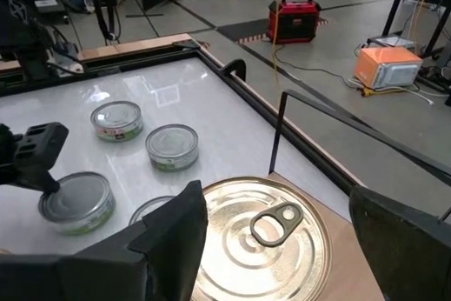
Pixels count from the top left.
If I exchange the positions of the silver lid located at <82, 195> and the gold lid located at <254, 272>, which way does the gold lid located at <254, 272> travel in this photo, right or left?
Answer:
left
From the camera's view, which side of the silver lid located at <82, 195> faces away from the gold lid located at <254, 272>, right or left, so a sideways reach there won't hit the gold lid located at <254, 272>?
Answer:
left
